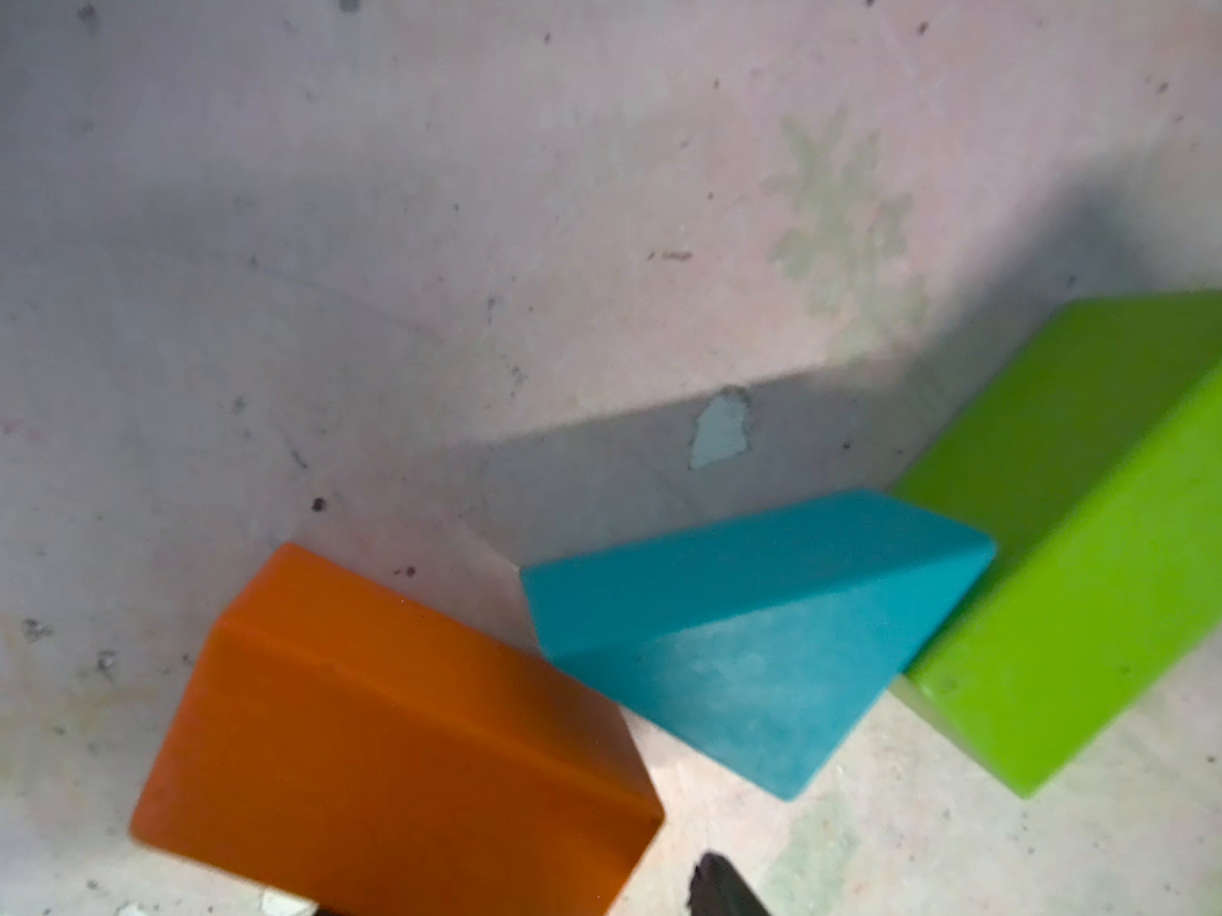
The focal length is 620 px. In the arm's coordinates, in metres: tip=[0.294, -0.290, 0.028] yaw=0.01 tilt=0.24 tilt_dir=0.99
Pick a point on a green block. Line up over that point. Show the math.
Green block: pixel (1136, 535)
Spot straight below the gripper: (542, 848)
Error right in the image: about 0.068 m
Error up in the image: about 0.050 m
Image right, in the arm's axes = (cos(yaw), sin(yaw)) = (cos(0.01), sin(0.01)) = (1.000, 0.010)
Image up, in the arm's axes = (-sin(yaw), cos(yaw)) = (-0.010, 1.000)
Move = error right * image right + error up * image up = 0.068 * (1.000, 0.010) + 0.050 * (-0.010, 1.000) = (0.068, 0.051) m
New position = tip + move = (0.294, -0.290) + (0.068, 0.051) = (0.362, -0.239) m
Distance to move = sqrt(0.068^2 + 0.051^2) = 0.085 m
Lined up already (within 0.02 m)? 0.085 >= 0.02, so no
